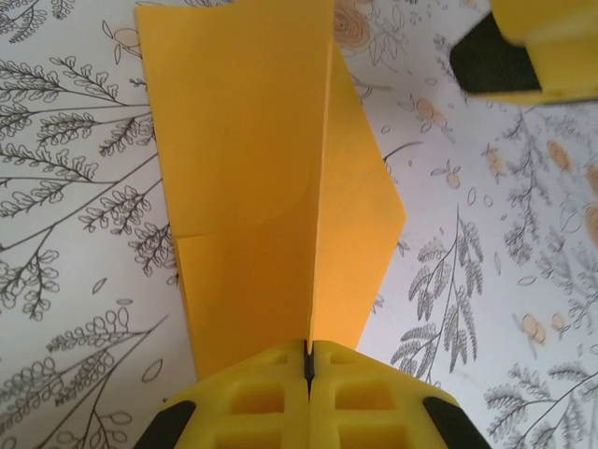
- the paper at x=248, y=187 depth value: 12.4 centimeters
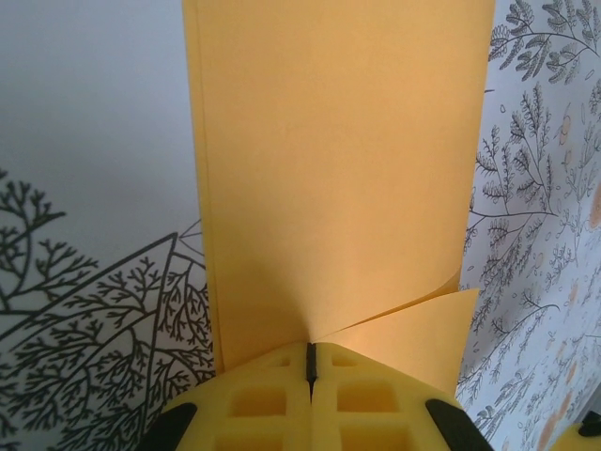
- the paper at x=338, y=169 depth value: 8.7 centimeters
